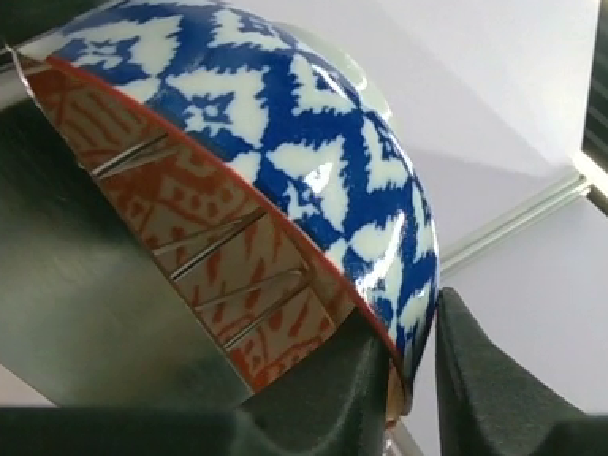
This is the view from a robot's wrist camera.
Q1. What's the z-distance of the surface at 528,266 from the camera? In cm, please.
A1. 103.1cm

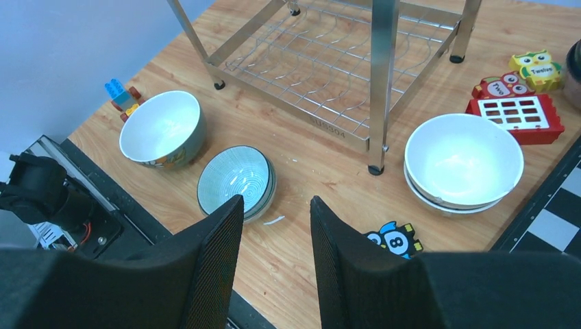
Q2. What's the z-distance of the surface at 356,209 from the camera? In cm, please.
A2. 42.1cm

